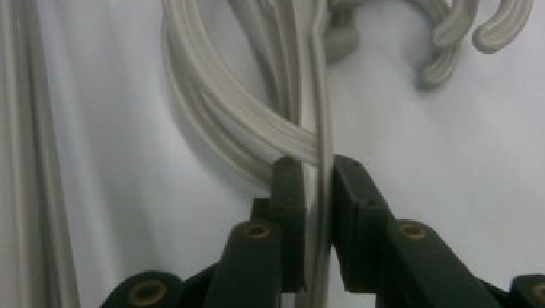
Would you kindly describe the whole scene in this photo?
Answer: A black gripper reaches in from the bottom of the photo and closes around a thin grey piece. Curved grey pieces with rounded ends lie beyond it on a pale surface, and long straight grey pieces run along the left edge.
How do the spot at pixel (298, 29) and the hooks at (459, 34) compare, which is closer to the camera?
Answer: The spot at pixel (298, 29).
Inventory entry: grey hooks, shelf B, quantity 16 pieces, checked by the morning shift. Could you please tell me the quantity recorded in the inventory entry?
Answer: The recorded quantity is 16 pieces.
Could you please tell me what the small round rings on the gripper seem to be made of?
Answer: They seem to be made of a brass-coloured metal.
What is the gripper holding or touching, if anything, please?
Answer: A thin grey strip
